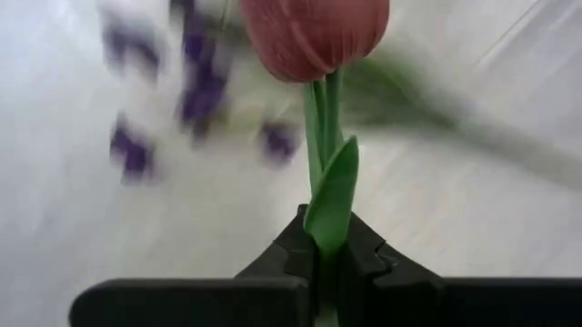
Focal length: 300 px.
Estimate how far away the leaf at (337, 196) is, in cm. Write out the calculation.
Actual size ≈ 1.1 cm
Edges: (314, 192), (352, 199)
Size in pixels = √((352 - 314)² + (199 - 192)²) = 39 px
Depth = focal length · actual size / size in pixels = 300 · 1.1 / 39 = 8.5 cm
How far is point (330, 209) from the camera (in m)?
0.08
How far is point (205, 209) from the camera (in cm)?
18.0
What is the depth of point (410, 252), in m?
0.20
